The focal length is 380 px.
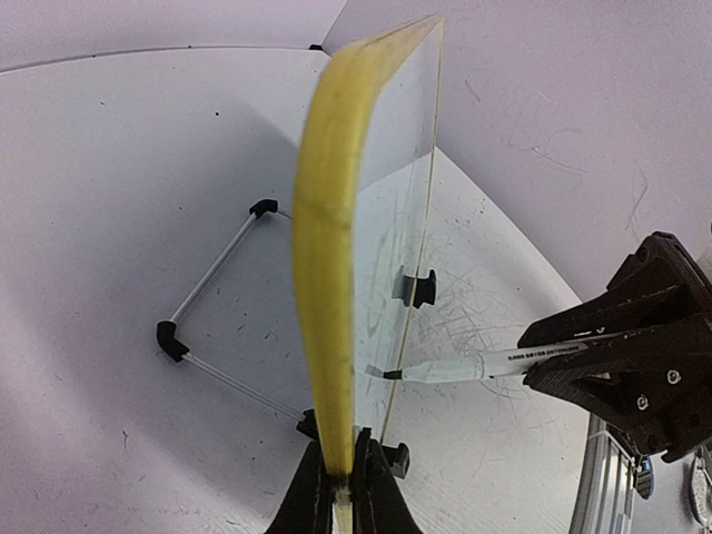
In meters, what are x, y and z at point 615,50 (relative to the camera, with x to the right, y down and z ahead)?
(0.411, -0.319, 0.414)

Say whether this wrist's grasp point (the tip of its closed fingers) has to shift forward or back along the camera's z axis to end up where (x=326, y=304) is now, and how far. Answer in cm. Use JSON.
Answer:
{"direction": "back", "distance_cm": 5.1}

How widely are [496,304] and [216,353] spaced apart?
1.039 feet

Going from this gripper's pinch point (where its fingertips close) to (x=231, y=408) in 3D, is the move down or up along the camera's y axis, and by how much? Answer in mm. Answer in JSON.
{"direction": "down", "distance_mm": 34}

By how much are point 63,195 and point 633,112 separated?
2.302 feet

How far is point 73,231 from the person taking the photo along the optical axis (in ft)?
0.69

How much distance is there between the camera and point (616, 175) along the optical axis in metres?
0.48

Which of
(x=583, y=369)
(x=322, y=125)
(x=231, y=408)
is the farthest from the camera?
(x=231, y=408)

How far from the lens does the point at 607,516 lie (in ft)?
0.88

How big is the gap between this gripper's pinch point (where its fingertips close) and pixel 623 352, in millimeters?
101

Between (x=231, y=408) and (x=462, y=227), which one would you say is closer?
(x=231, y=408)

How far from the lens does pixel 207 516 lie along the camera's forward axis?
0.15 m

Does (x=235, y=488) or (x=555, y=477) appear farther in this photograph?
(x=555, y=477)

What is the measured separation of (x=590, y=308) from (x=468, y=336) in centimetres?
23.3

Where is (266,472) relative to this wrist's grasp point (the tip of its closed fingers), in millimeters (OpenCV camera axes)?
(-45, 67, 93)

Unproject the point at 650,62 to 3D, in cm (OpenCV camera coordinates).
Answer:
(45.9, -29.8, 38.8)

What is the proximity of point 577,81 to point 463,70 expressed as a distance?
195 millimetres

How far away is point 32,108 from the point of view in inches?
9.53

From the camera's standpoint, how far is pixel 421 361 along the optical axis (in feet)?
0.98

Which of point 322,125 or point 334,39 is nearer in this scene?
point 322,125

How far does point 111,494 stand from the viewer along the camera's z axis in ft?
0.45

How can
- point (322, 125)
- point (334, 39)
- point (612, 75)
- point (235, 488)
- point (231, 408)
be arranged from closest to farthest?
point (322, 125), point (235, 488), point (231, 408), point (612, 75), point (334, 39)

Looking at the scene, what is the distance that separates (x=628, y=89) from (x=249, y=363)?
2.039 ft

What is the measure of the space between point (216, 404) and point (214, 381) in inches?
0.57

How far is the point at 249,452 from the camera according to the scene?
19.0 centimetres

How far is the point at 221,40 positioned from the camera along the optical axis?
51.2 centimetres

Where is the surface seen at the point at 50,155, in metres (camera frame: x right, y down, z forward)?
(-0.235, -0.083, 0.230)
